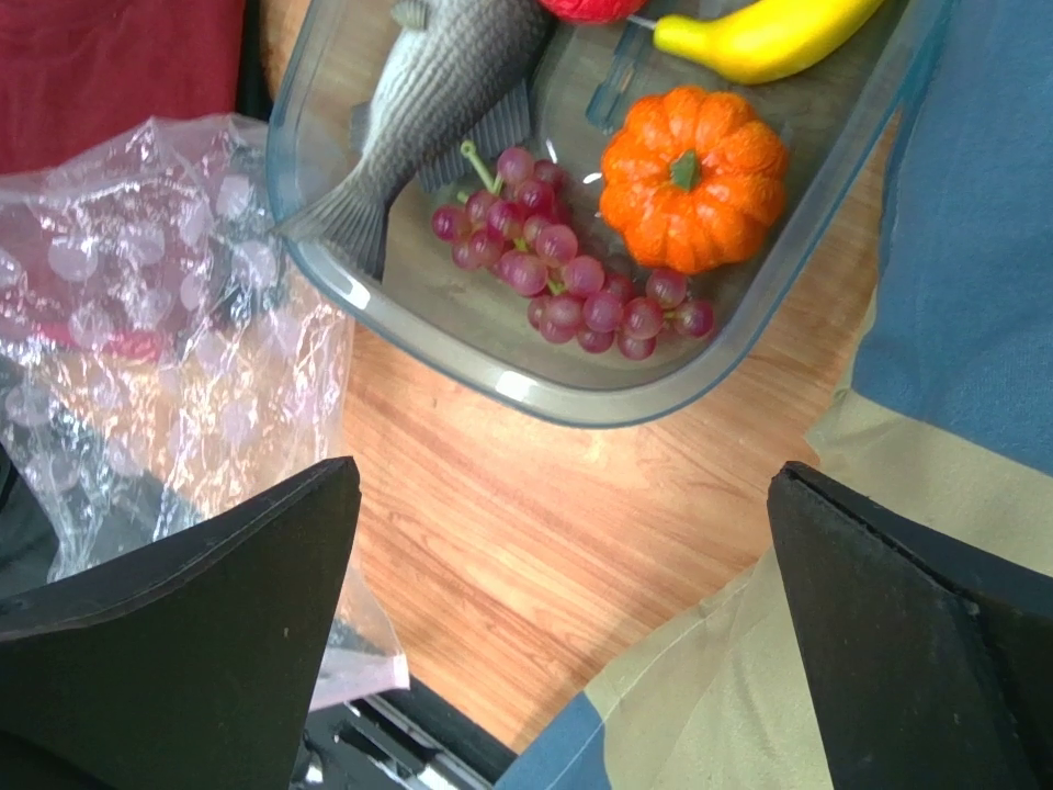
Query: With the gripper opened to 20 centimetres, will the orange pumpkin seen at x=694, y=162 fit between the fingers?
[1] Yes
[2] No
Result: [1] Yes
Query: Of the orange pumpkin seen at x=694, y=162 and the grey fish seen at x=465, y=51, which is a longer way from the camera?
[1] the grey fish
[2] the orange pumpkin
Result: [1] the grey fish
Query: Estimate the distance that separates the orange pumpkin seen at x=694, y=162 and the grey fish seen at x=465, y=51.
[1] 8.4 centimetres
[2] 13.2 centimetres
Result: [2] 13.2 centimetres
